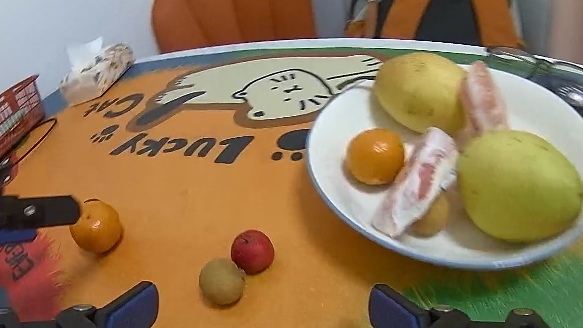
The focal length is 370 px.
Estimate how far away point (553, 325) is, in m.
0.141
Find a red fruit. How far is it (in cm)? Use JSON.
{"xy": [252, 251], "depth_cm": 21.9}
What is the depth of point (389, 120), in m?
0.280
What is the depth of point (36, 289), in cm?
27.4
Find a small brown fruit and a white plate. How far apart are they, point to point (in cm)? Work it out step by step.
Small brown fruit: at (221, 281), depth: about 20.7 cm
White plate: at (330, 193), depth: about 20.9 cm
Offset in the image plane: about 8.0 cm
Depth offset = 20.9 - 20.7 = 0.2 cm
Distance = sqrt(offset in the image plane^2 + depth offset^2) = sqrt(8.0^2 + 0.2^2) = 8.0 cm
